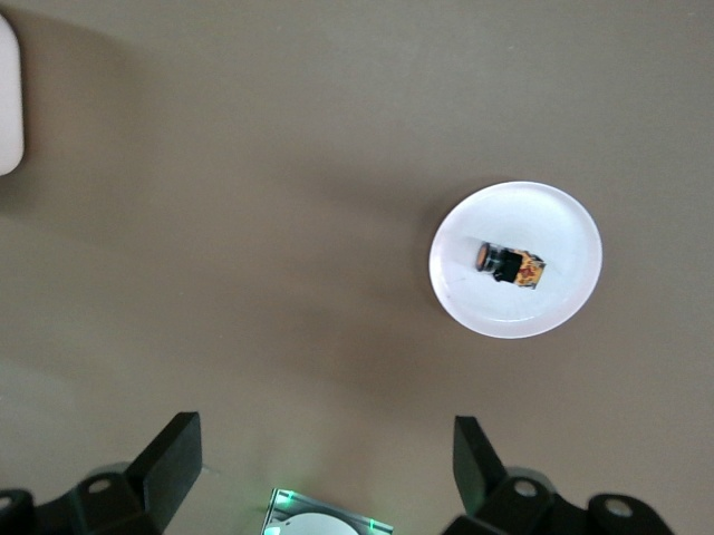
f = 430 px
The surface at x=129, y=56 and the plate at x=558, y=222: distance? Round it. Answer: About 52 cm, straight-line.
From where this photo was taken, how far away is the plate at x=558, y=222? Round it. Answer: Roughly 47 cm from the viewpoint.
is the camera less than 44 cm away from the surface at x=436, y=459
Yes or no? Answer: no
